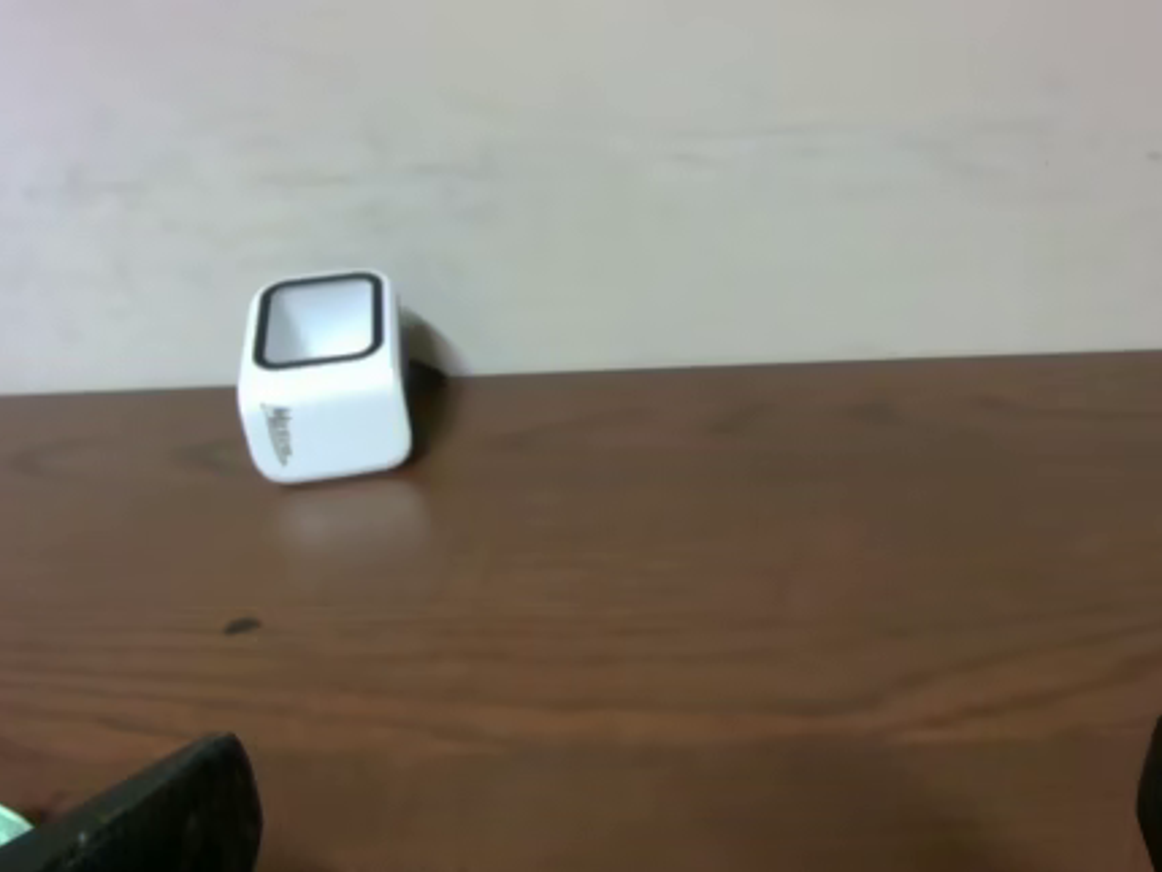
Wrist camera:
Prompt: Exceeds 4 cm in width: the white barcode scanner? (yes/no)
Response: yes

